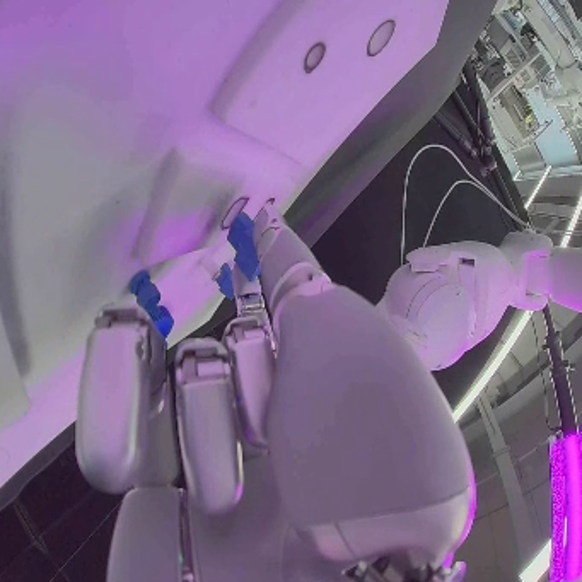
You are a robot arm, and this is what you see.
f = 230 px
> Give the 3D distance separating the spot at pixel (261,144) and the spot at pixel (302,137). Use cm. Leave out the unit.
4
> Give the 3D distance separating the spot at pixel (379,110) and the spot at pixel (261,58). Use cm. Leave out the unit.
19
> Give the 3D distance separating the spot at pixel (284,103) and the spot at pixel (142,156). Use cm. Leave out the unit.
7
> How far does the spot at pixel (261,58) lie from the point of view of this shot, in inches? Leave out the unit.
3
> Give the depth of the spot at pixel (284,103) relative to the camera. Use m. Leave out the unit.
0.10
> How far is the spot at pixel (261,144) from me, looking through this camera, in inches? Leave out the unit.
5
